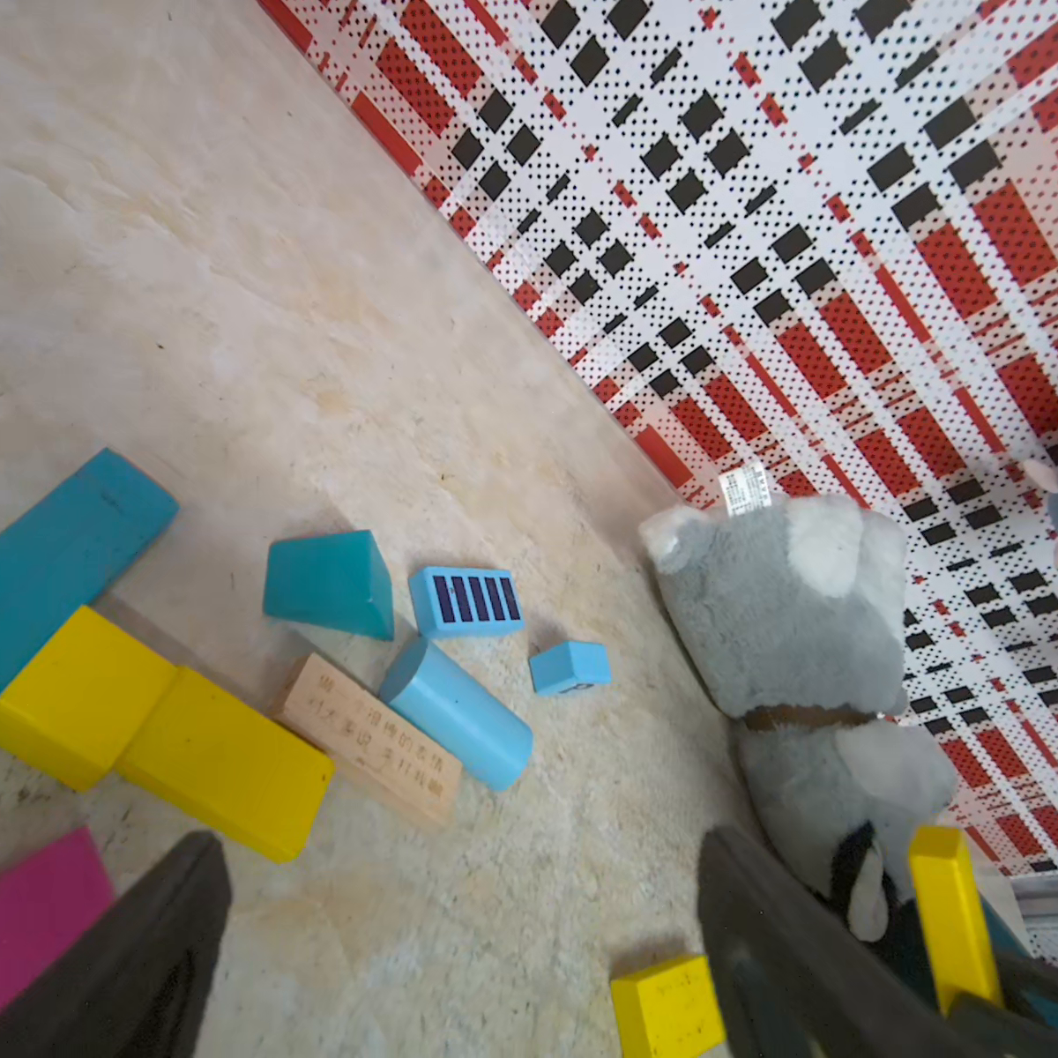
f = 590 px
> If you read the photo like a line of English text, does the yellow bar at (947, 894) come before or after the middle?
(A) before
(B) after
(B) after
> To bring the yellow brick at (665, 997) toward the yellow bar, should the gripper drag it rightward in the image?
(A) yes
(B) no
(A) yes
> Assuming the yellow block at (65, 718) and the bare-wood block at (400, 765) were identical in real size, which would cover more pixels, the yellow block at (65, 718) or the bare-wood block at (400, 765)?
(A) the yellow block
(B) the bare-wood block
(A) the yellow block
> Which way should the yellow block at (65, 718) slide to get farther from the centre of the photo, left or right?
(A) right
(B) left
(B) left
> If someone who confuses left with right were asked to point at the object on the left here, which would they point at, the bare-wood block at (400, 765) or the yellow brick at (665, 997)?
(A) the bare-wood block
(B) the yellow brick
(B) the yellow brick
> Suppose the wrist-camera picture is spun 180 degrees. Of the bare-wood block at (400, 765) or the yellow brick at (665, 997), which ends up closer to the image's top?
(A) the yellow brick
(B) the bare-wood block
(A) the yellow brick
